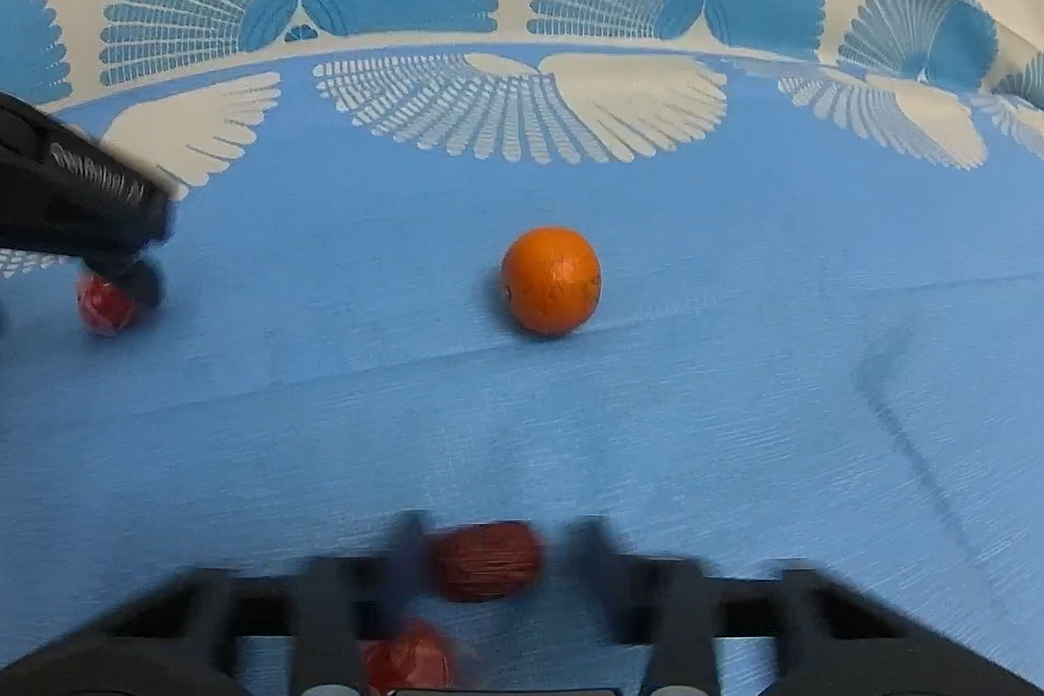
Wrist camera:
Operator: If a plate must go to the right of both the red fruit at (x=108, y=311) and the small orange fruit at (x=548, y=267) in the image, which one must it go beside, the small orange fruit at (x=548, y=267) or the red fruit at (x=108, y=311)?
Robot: the small orange fruit
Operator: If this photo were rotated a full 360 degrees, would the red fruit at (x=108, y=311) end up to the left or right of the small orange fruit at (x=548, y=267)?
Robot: left
